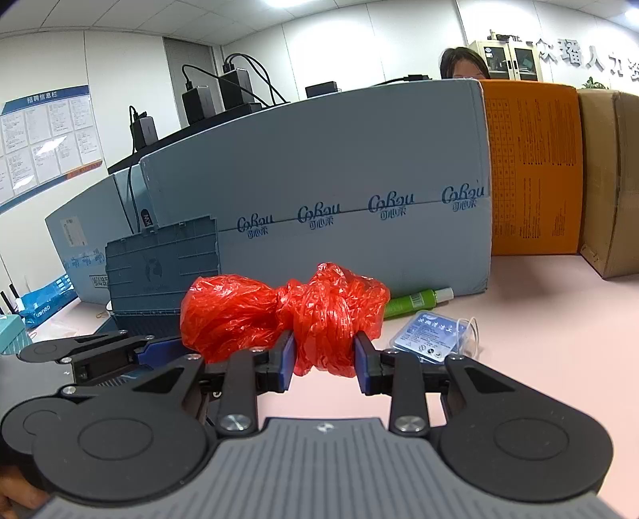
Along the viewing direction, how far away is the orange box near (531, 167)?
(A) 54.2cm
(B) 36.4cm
B
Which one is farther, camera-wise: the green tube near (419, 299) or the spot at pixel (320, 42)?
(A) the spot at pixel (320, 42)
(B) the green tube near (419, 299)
A
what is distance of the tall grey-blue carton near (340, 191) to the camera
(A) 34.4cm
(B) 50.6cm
A
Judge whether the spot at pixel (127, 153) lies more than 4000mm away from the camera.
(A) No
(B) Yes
A
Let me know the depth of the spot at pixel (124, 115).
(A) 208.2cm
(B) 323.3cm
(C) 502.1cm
A
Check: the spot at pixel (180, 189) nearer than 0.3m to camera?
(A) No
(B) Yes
A
